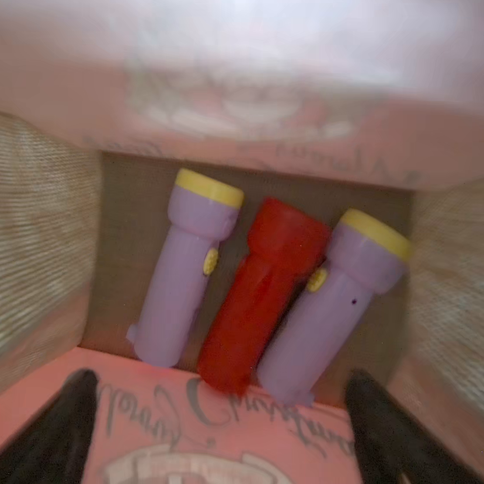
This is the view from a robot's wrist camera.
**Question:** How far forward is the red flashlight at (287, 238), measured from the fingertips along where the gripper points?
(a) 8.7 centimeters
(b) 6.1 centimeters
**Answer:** a

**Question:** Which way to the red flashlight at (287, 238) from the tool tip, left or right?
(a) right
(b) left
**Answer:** a

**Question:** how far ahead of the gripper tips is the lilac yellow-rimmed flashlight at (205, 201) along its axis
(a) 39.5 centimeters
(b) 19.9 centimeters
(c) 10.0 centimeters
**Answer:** c

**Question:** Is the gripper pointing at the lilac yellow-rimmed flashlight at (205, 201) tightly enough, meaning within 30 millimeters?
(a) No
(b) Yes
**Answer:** b

